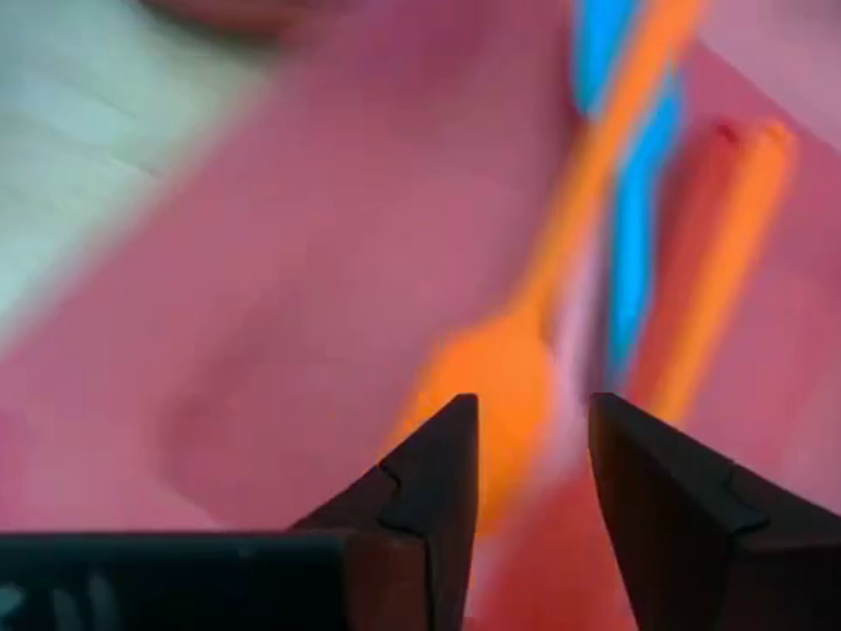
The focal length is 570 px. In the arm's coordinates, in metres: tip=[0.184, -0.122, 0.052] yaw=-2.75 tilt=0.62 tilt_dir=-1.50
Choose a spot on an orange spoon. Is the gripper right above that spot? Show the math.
Orange spoon: at (493, 361)
Spot straight below the gripper: (460, 427)
Offset right in the picture ~ 0.005 m
Offset up in the picture ~ 0.017 m
Picture right, in the arm's axes = (cos(yaw), sin(yaw)) = (cos(-2.75), sin(-2.75)) = (-0.924, -0.382)
Picture up, in the arm's axes = (-sin(yaw), cos(yaw)) = (0.382, -0.924)
Move = offset right * picture right + offset up * picture up = 0.005 * (-0.924, -0.382) + 0.017 * (0.382, -0.924) = (0.002, -0.018) m
Target = tip + move = (0.184, -0.122) + (0.002, -0.018) = (0.186, -0.140) m
Distance to move = sqrt(0.002**2 + (-0.018)**2) = 0.018 m
Lined up (within 0.02 m)? 0.018 < 0.02, so yes
